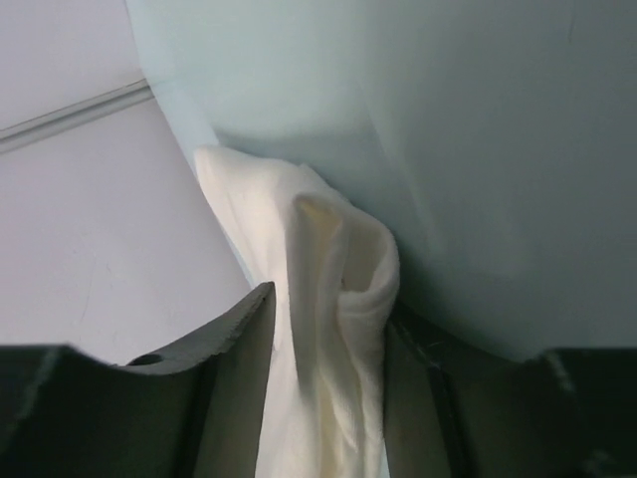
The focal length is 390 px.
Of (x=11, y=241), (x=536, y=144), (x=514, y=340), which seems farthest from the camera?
(x=11, y=241)

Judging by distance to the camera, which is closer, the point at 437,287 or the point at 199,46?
the point at 437,287

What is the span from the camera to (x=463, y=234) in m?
0.090

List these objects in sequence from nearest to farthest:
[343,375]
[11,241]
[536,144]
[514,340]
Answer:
[536,144] → [514,340] → [343,375] → [11,241]

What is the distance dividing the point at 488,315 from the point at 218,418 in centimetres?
6.8

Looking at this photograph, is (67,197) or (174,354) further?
(67,197)

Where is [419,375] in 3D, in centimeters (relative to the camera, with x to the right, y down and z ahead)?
(1.9, 2.7, 7.8)

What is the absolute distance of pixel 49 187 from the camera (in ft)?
2.255

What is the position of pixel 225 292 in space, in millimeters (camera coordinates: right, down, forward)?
(-207, 110, 826)

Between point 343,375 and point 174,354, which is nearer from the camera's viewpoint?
point 174,354

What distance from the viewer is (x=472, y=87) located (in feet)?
0.223

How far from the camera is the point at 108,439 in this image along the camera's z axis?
0.043m

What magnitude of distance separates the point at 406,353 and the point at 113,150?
77.2 cm

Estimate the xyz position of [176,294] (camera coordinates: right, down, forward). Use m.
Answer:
(-0.298, 0.110, 0.790)

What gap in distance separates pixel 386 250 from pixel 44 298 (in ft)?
2.610

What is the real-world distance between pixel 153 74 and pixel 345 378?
1.783 feet

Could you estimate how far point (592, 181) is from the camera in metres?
0.057

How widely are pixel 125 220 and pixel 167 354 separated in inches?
29.35

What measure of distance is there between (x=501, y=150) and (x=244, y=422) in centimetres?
8.6

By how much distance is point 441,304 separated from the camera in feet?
0.382

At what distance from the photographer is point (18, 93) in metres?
0.508

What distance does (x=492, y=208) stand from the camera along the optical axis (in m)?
0.078

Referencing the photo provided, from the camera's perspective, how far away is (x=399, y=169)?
10.1 cm
